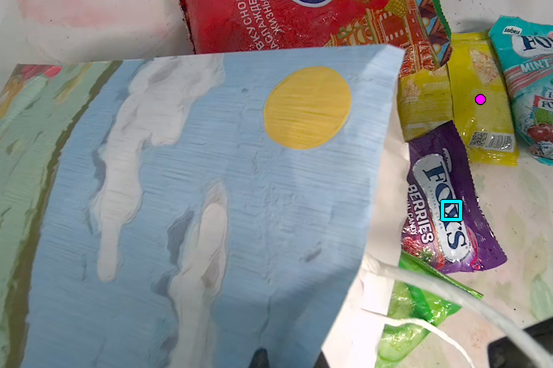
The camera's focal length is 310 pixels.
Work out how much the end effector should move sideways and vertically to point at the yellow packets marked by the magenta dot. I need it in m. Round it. 0.20 m to the right and 0.01 m up to line up with the yellow packets marked by the magenta dot.
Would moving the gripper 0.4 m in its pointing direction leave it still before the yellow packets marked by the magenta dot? No
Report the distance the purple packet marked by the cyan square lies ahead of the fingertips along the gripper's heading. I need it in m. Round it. 0.17 m from the fingertips.
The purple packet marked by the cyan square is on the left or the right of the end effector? Going by the photo, right.
